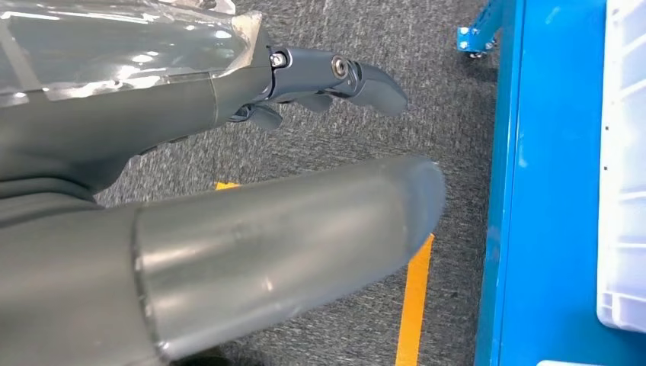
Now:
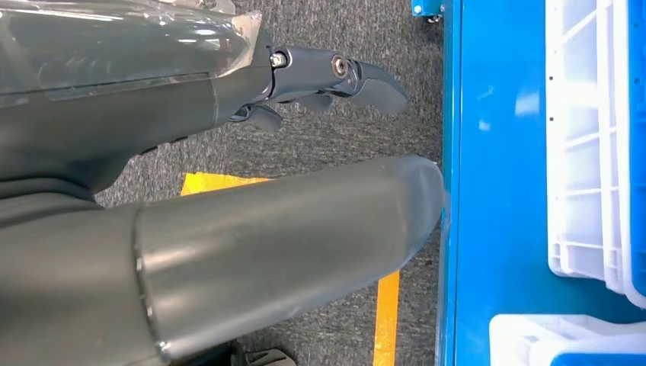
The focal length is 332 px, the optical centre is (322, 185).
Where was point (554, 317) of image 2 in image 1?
out of view
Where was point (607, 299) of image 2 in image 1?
out of view
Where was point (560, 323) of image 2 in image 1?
out of view
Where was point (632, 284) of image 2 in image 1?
out of view
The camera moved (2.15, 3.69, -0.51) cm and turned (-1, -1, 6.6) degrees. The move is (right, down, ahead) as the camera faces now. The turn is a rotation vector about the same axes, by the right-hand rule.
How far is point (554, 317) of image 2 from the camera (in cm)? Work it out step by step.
Same point in image 1: out of view, so can't triangulate
Depth by eye ≈ 38.8 cm
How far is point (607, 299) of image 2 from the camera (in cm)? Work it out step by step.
Same point in image 1: out of view, so can't triangulate
Depth by eye ≈ 40.1 cm
